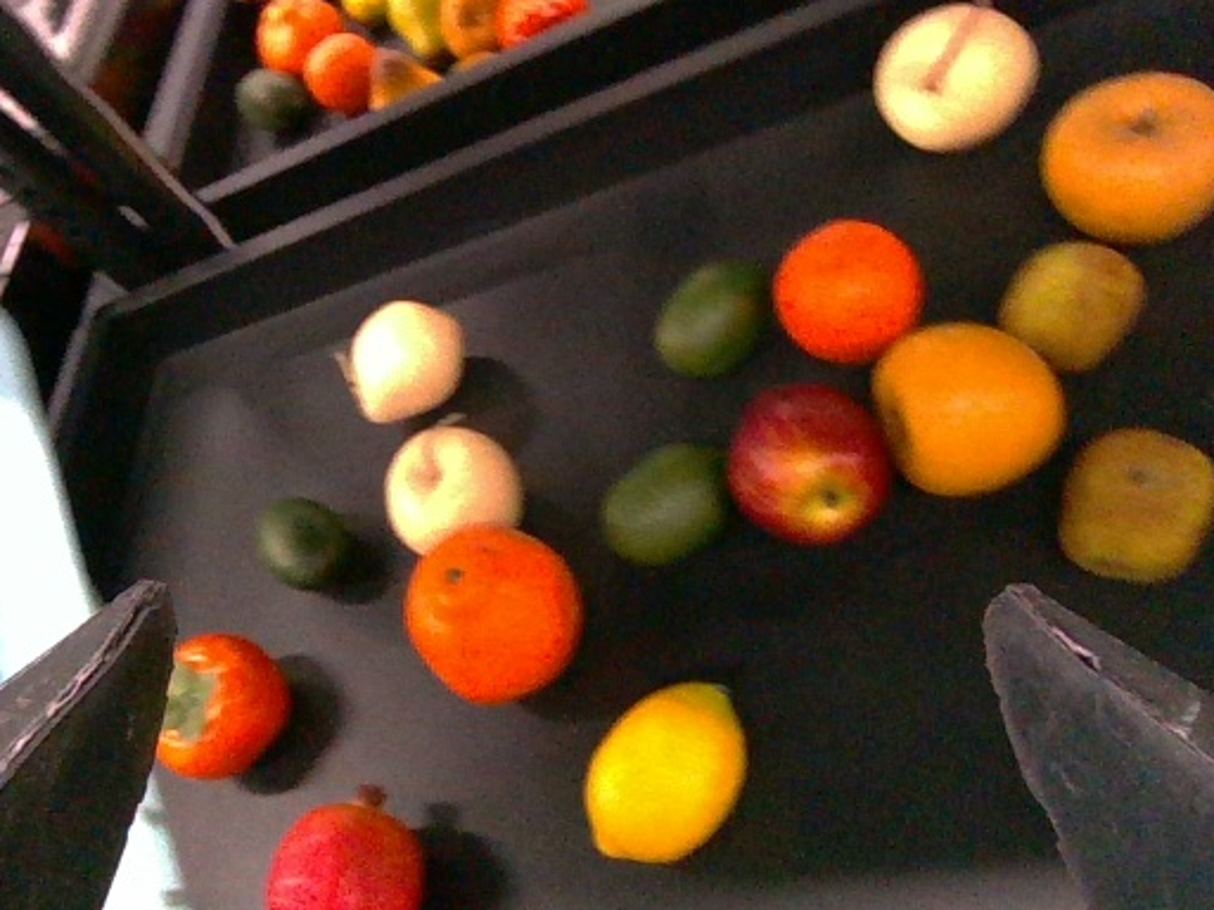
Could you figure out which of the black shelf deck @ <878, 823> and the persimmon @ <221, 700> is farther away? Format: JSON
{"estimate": "persimmon"}

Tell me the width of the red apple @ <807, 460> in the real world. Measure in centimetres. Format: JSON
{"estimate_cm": 8.0}

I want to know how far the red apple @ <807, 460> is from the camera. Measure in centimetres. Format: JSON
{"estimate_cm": 46.7}

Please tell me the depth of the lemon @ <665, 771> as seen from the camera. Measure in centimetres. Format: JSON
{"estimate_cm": 42.9}

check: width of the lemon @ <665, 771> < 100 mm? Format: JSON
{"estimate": true}

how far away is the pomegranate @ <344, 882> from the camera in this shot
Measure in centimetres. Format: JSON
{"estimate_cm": 45.9}

